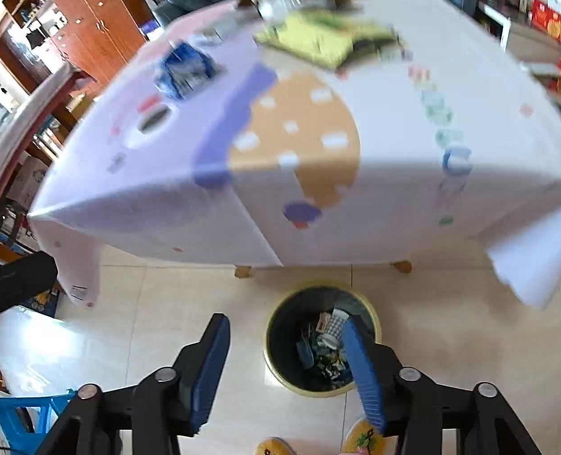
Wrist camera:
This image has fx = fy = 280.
Taking depth into account, the point at (266, 405) and the bin at pixel (321, 339) are 26.0 cm apart.
Of the point at (97, 199) and the bin at pixel (321, 339), the one farther from the camera is the bin at pixel (321, 339).
From the viewpoint, the point at (266, 405) is farther than the point at (254, 60) by approximately 40.3 cm.
The distance from the camera to the point at (76, 94) is 127.3 cm.
The depth of the point at (463, 107) is 17.2 cm.
The direct distance between the point at (97, 199) and the point at (463, 107) works out to 34.1 cm.
